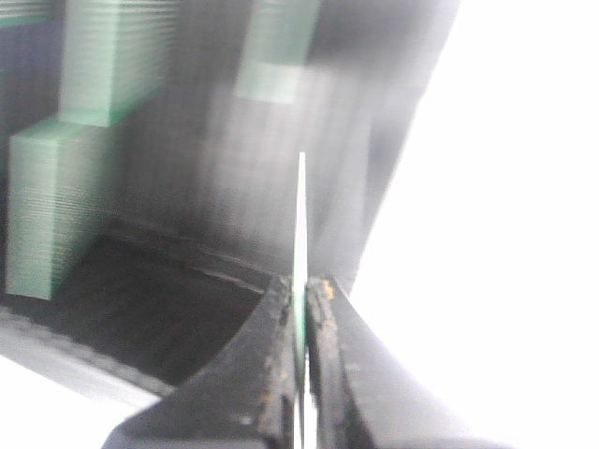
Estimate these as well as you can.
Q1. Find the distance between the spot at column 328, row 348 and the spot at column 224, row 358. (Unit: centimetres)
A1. 2.0 centimetres.

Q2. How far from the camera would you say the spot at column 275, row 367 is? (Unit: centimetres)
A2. 7.2 centimetres.

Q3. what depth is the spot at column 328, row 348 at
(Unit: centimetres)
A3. 8.4 centimetres.

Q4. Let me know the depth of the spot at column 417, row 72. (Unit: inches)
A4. 7.4 inches.

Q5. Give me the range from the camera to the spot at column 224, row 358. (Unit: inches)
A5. 2.9 inches.

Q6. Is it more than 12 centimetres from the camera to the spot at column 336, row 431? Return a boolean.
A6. False

